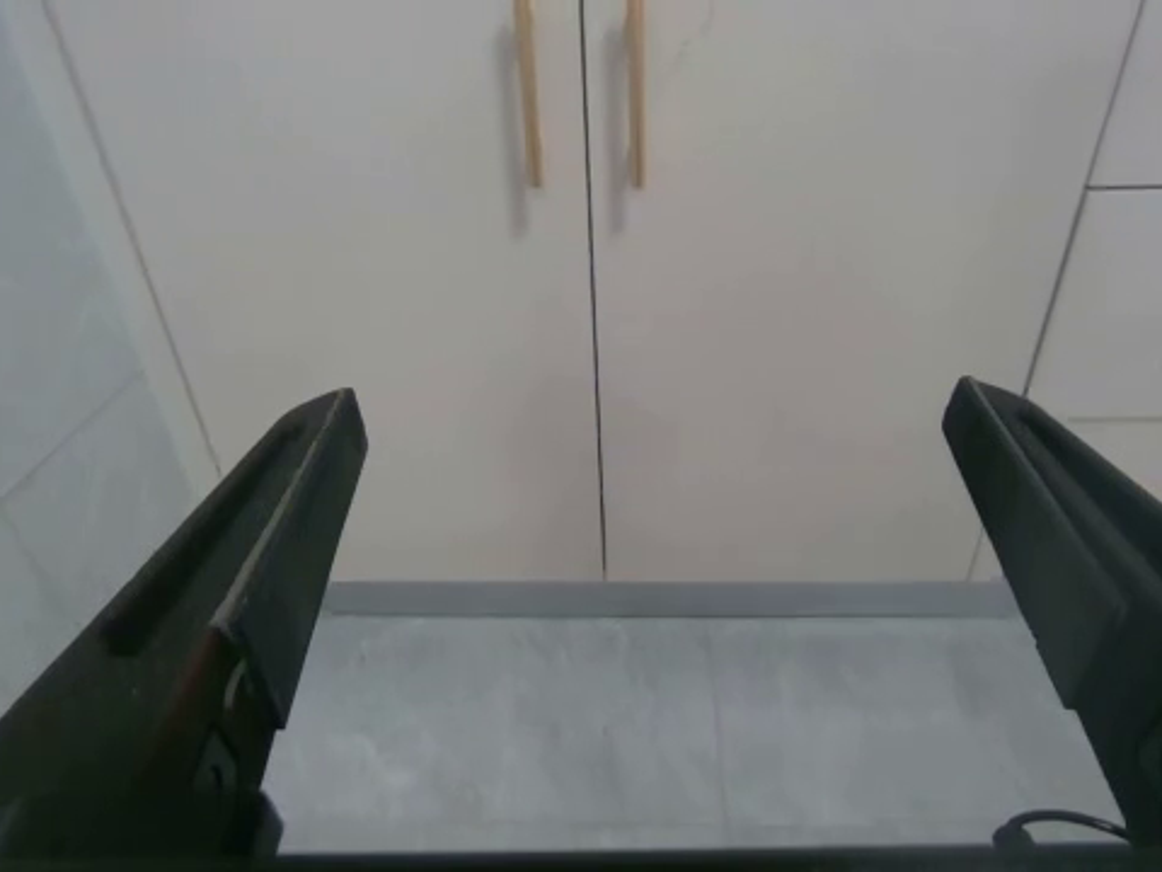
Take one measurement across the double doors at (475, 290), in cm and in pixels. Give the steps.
Real size ~ 81.4 cm
Edge pixels: (156, 290), (1049, 290)
Size in pixels = 1049 - 156 = 893 px
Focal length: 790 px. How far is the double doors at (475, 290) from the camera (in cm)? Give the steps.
Depth = focal length * real size / size in pixels = 790 * 81.4 / 893 = 72.0 cm
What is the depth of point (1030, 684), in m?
0.920
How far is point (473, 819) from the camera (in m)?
0.827
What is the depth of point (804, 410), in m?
0.780
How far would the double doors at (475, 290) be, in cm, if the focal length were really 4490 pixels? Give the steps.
Depth = focal length * real size / size in pixels = 4490 * 81.4 / 893 = 409.3 cm
